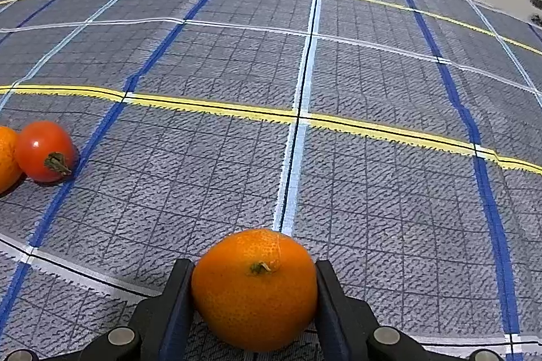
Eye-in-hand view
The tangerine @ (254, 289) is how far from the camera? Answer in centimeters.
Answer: Roughly 9.4 centimeters from the viewpoint.
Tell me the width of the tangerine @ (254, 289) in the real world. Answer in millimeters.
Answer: It measures about 38 millimeters.
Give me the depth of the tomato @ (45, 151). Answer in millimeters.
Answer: Its depth is about 140 millimeters.
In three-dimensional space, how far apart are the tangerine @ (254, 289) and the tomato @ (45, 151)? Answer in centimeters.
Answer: ~11.4 centimeters
